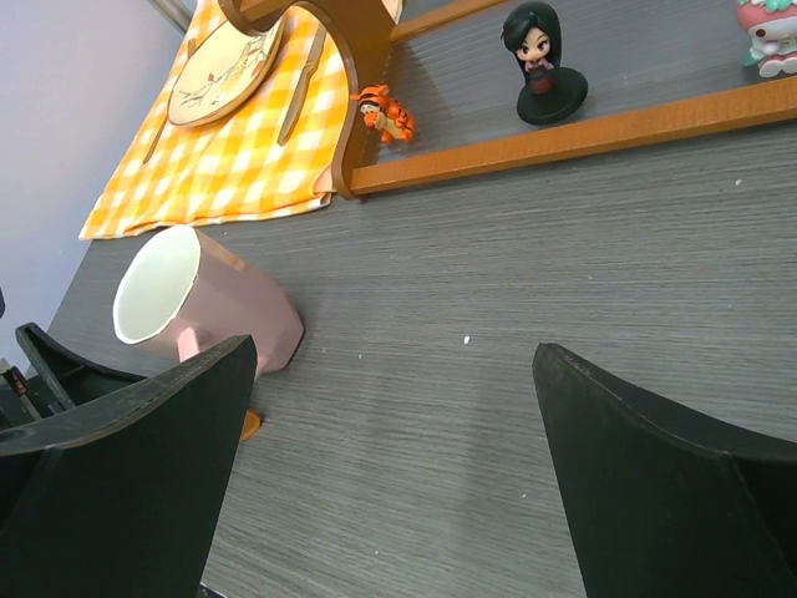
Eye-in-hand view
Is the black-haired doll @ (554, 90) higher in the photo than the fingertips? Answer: Yes.
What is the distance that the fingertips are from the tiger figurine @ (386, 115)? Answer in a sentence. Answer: I'd put it at 0.260 metres.
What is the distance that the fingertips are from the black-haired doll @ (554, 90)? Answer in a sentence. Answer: I'd put it at 0.252 metres.
